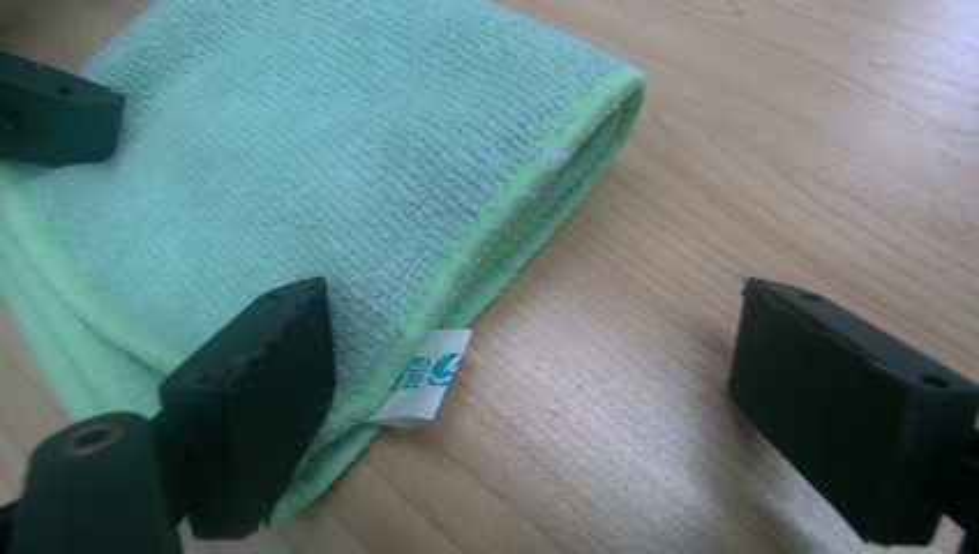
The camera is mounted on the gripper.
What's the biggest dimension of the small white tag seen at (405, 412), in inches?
That's around 0.8 inches.
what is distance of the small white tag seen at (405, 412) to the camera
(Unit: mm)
That's 90 millimetres.
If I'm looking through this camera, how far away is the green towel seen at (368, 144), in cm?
9.7 centimetres, roughly.
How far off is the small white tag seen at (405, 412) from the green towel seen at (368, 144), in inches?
About 2.0 inches.
